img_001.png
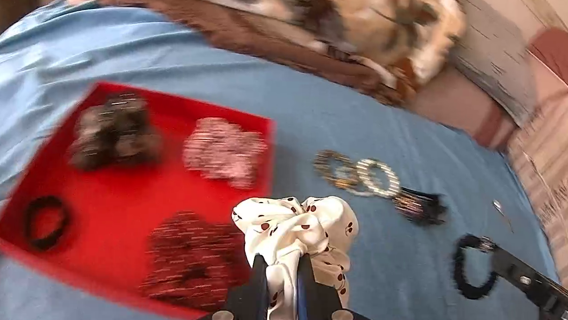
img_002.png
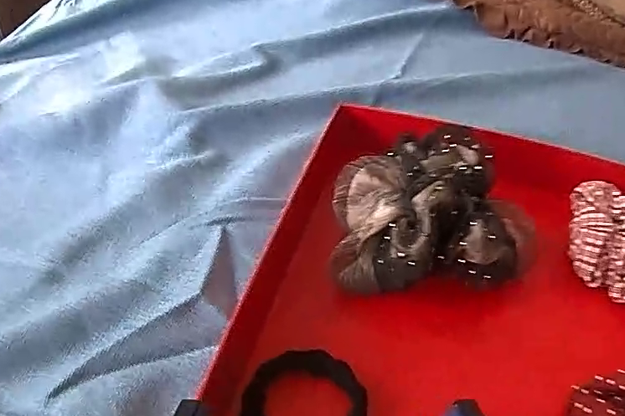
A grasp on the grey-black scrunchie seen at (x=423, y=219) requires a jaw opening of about 3.3 inches.
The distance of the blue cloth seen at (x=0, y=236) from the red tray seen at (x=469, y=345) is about 11.5 inches.
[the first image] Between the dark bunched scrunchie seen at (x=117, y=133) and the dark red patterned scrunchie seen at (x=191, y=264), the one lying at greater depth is the dark bunched scrunchie.
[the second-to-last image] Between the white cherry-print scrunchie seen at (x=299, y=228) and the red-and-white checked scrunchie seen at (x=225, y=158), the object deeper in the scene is the red-and-white checked scrunchie.
